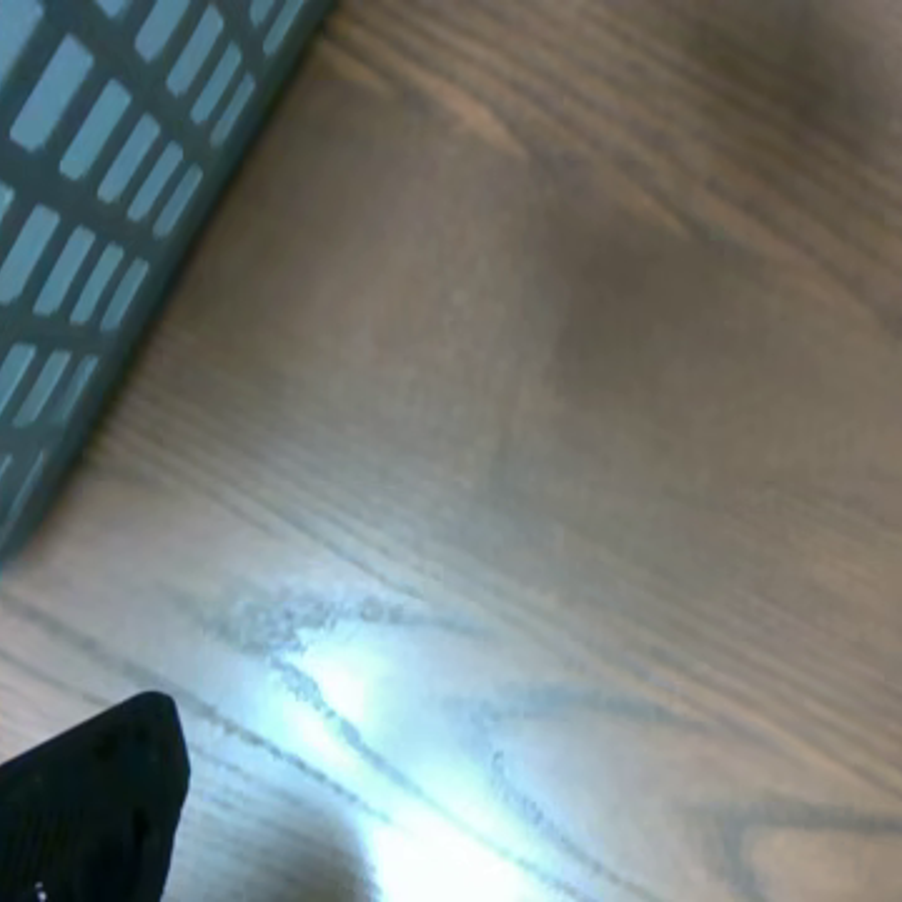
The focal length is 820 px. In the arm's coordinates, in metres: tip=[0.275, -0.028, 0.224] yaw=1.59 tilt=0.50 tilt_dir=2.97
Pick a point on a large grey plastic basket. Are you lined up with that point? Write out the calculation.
Large grey plastic basket: pixel (3, 136)
Going straight down, the gripper lands at: (507, 554)
Gap right in the image: about -0.115 m
Gap up in the image: about 0.105 m
Image right, in the arm's axes = (cos(yaw), sin(yaw)) = (cos(1.59), sin(1.59)) = (-0.019, 1.000)
Image up, in the arm's axes = (-sin(yaw), cos(yaw)) = (-1.000, -0.019)
Move = gap right * image right + gap up * image up = -0.115 * (-0.019, 1.000) + 0.105 * (-1.000, -0.019) = (-0.103, -0.117) m
Target = tip + move = (0.275, -0.028) + (-0.103, -0.117) = (0.172, -0.145) m
Length of the move = sqrt((-0.103)^2 + (-0.117)^2) = 0.156 m
Lined up (within 0.02 m)? 0.156 >= 0.02, so no
